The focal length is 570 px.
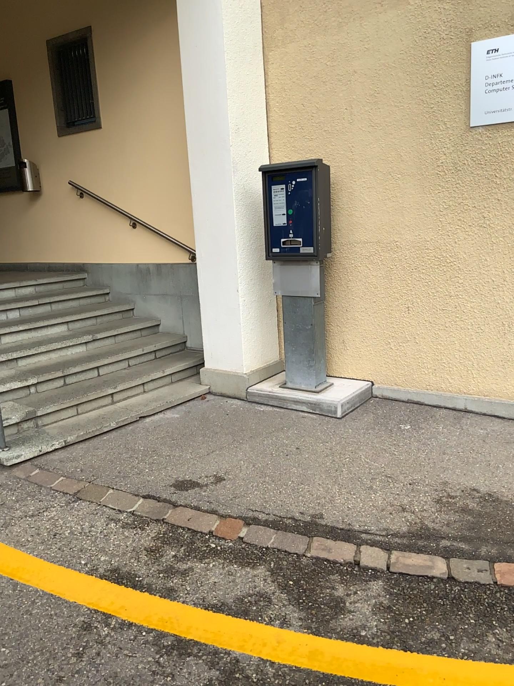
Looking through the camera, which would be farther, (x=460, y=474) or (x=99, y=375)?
(x=99, y=375)

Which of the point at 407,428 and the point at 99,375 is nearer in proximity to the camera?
the point at 407,428

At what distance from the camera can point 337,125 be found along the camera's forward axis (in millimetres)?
4164

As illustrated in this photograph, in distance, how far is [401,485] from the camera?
305 centimetres

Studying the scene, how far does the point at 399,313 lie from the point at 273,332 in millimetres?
1092

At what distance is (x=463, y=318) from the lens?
3.95 metres

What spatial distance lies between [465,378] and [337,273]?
1227mm

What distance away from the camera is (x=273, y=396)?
4410mm

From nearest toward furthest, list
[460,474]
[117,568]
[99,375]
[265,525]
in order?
[117,568], [265,525], [460,474], [99,375]

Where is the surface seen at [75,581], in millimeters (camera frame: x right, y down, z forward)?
(-756, 1028, 2377)

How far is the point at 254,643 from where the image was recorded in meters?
2.03

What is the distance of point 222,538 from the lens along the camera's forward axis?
2.68 m

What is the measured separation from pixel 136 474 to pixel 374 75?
308 cm

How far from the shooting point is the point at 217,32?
13.1 feet

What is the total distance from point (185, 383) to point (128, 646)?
8.92 ft

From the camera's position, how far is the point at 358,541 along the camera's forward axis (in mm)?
2600

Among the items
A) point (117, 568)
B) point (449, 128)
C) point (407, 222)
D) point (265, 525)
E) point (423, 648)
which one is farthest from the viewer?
point (407, 222)

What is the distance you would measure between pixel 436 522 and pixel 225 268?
95.6 inches

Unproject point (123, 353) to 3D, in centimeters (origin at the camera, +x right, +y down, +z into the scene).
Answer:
(-113, 16, 486)

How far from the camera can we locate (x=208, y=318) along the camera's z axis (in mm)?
4508

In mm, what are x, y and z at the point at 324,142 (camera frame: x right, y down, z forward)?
(509, -1444, 4250)

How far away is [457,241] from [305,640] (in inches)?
110

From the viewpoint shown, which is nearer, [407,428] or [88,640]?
[88,640]
